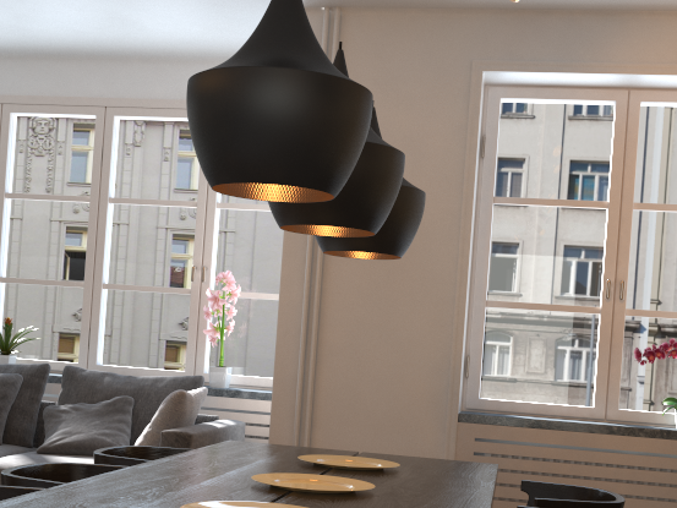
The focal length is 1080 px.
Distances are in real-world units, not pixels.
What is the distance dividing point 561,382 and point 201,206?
4973cm

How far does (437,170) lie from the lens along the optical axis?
17.8 ft

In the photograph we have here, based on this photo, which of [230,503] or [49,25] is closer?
[230,503]

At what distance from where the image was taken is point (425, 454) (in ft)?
17.3

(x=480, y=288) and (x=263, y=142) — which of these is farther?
(x=480, y=288)

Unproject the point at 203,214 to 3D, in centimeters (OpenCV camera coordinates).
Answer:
(-82, -23, 657)

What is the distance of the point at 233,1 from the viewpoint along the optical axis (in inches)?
219

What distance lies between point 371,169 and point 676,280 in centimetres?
5092

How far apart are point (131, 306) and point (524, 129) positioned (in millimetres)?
24196

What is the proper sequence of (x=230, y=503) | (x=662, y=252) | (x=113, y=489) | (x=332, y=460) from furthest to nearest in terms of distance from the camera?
(x=662, y=252)
(x=332, y=460)
(x=113, y=489)
(x=230, y=503)

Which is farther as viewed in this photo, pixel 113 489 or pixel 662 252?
pixel 662 252

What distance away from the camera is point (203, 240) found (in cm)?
657

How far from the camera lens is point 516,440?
17.1 ft

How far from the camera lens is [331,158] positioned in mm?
2300

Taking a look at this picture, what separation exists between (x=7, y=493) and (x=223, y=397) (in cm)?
345

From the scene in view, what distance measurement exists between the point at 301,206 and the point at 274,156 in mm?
708

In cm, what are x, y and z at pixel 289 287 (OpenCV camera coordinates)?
(-25, 17, 548)

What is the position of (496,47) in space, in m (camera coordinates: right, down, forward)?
(0.77, -1.00, 5.43)

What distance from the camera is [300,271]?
5476 mm

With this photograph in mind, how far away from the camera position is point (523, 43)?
541 cm

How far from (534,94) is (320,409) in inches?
75.9

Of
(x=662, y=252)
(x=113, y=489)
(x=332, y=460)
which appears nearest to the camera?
(x=113, y=489)

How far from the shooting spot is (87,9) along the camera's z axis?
585 cm
